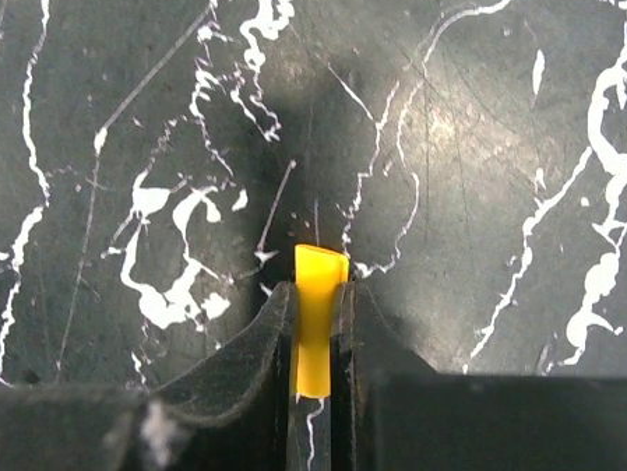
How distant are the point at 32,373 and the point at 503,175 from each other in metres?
0.143

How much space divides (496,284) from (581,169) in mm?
39

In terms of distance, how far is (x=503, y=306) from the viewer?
15.4 centimetres

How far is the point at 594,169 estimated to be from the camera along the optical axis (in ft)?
0.473

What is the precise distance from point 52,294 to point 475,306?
118 mm

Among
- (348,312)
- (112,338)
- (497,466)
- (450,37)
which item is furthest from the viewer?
(112,338)

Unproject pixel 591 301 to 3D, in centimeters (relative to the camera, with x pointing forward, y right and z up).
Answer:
(15.3, 8.0, -1.9)

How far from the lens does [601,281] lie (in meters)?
0.151

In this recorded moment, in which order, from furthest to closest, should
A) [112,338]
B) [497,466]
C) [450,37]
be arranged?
[112,338]
[450,37]
[497,466]

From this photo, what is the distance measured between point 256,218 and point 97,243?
4.4cm

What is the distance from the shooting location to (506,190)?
146mm

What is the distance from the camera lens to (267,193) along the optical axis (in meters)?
0.148

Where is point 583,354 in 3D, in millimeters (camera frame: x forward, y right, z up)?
(156, 79, -35)

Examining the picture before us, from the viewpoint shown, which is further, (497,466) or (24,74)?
(24,74)

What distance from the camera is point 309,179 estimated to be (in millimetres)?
147

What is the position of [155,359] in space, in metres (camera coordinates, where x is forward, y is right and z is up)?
(0.160, -0.045, -0.035)

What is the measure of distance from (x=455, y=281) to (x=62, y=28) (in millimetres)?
122

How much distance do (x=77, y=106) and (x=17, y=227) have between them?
0.037 m

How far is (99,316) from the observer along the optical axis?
6.19 inches

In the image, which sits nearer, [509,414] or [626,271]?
[509,414]

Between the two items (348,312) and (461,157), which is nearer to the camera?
(348,312)

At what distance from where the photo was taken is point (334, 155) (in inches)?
5.73

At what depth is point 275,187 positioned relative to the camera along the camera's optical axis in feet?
0.485
